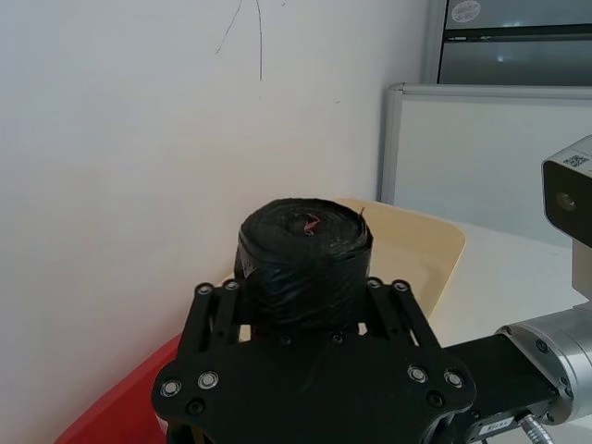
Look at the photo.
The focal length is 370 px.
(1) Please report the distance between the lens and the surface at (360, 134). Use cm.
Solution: It's roughly 77.7 cm from the lens.
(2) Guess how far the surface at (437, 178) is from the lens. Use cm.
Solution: Around 84.9 cm.
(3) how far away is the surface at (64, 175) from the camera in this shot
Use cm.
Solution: I'd estimate 31.6 cm.
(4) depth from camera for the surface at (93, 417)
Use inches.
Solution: The surface at (93, 417) sits about 13.2 in away.
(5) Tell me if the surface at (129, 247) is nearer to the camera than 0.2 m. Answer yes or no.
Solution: No
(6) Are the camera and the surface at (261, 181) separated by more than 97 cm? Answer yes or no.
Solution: No
